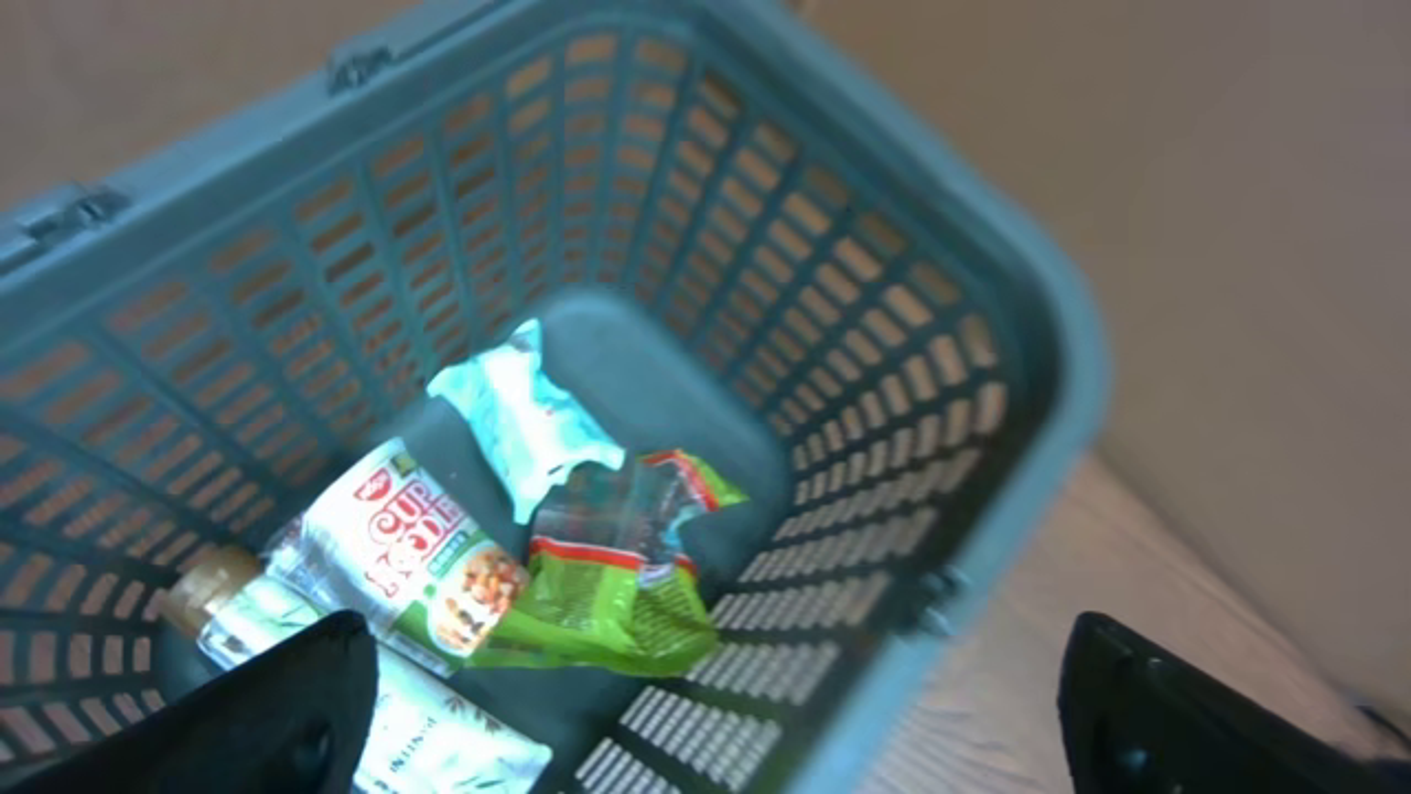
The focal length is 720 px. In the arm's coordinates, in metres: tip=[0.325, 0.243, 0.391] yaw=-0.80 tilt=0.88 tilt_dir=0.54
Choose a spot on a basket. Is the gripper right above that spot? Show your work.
Basket: pixel (184, 287)
Going straight down, the gripper lands at: (539, 684)
Offset right in the picture ≈ -0.150 m
Offset up in the picture ≈ 0.129 m
Picture right, in the arm's axes = (cos(yaw), sin(yaw)) = (cos(-0.80), sin(-0.80)) = (0.697, -0.717)
Picture up, in the arm's axes = (-sin(yaw), cos(yaw)) = (0.717, 0.697)
Move = offset right × picture right + offset up × picture up = -0.150 × (0.697, -0.717) + 0.129 × (0.717, 0.697) = (-0.012, 0.197) m
New position = tip + move = (0.325, 0.243) + (-0.012, 0.197) = (0.313, 0.440) m
Length of the move = √((-0.012)² + 0.197²) = 0.197 m
Lined up (within 0.02 m)? 0.197 ≥ 0.02, so no
